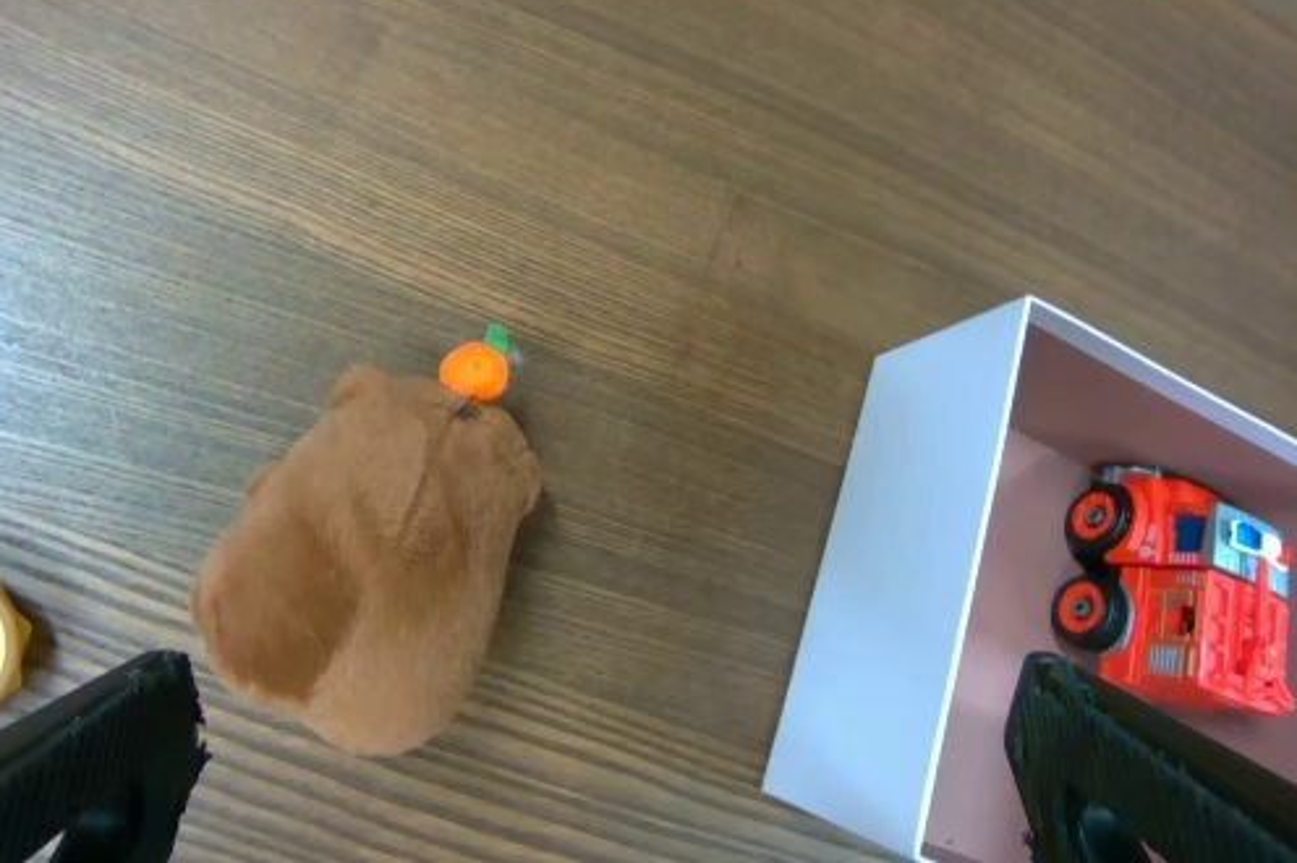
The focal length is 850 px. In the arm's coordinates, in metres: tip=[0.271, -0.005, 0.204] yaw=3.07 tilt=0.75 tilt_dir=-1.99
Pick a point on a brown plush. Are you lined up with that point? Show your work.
Brown plush: at (349, 592)
Spot straight below the gripper: (441, 638)
Error right in the picture: about -0.025 m
Error up in the picture: about 0.011 m
Picture right, in the arm's axes = (cos(yaw), sin(yaw)) = (cos(3.07), sin(3.07)) = (-0.997, 0.072)
Picture up, in the arm's axes = (-sin(yaw), cos(yaw)) = (-0.072, -0.997)
Move = error right * picture right + error up * picture up = -0.025 * (-0.997, 0.072) + 0.011 * (-0.072, -0.997) = (0.024, -0.013) m
New position = tip + move = (0.271, -0.005) + (0.024, -0.013) = (0.295, -0.018) m
Length of the move = sqrt(0.024^2 + (-0.013)^2) = 0.027 m
Lined up (within 0.02 m)? 0.027 >= 0.02, so no
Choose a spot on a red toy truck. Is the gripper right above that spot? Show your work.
Red toy truck: at (1172, 605)
Spot straight below the gripper: (441, 638)
Error right in the picture: about 0.293 m
Error up in the picture: about 0.011 m
Picture right, in the arm's axes = (cos(yaw), sin(yaw)) = (cos(3.07), sin(3.07)) = (-0.997, 0.072)
Picture up, in the arm's axes = (-sin(yaw), cos(yaw)) = (-0.072, -0.997)
Move = error right * picture right + error up * picture up = 0.293 * (-0.997, 0.072) + 0.011 * (-0.072, -0.997) = (-0.293, 0.010) m
New position = tip + move = (0.271, -0.005) + (-0.293, 0.010) = (-0.022, 0.005) m
Length of the move = sqrt((-0.293)^2 + 0.010^2) = 0.293 m
Lined up (within 0.02 m)? 0.293 >= 0.02, so no
